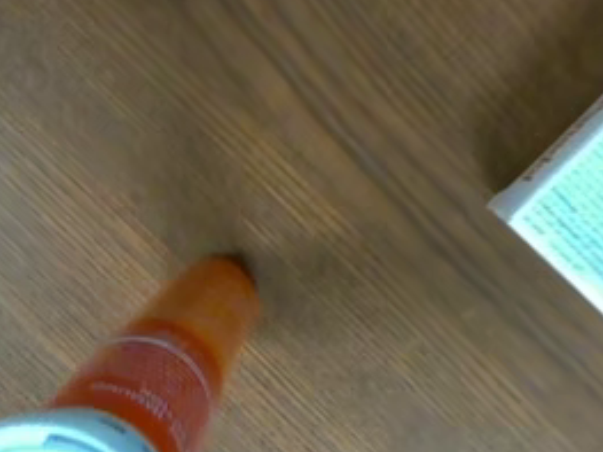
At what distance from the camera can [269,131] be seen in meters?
0.220

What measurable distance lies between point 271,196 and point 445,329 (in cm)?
6.5

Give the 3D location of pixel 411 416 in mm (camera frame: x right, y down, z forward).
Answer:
(33, 58, 228)

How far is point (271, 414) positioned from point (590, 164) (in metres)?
0.117

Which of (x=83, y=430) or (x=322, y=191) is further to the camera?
(x=322, y=191)

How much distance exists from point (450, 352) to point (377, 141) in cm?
6.6

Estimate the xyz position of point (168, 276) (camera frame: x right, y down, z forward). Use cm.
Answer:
(-4.1, 1.6, 22.8)

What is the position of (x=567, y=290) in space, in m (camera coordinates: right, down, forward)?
(0.076, 0.019, 0.221)

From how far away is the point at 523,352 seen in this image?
0.224 meters

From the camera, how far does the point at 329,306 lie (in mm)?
226

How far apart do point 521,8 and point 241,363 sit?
0.130m

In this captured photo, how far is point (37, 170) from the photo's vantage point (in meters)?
0.226

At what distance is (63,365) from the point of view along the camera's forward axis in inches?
9.18

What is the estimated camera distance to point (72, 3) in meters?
0.219

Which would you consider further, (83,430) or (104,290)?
(104,290)

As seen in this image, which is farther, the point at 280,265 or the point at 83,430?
the point at 280,265

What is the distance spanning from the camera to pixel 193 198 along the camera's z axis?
0.224 metres

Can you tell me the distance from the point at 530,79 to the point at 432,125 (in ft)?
0.096

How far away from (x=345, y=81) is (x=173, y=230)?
2.65 inches

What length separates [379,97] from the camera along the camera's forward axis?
0.217m

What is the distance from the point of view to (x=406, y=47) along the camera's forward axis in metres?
0.215
